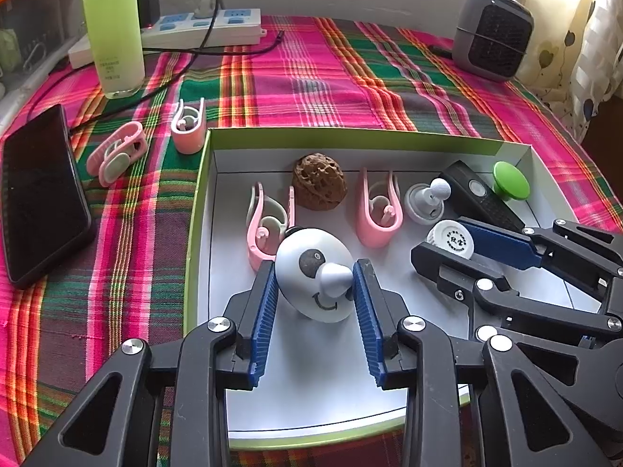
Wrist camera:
Along the image's horizontal, which way should someone push the white panda toy to move it toward the pink clip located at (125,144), left or right? -> left
In a mirror-image copy of this photo, is the white panda toy to the right or left of the tall green bottle located at (110,3)? -> left
To centre the pink clip by trimming the frame, which side should I trim, right or left? -> right
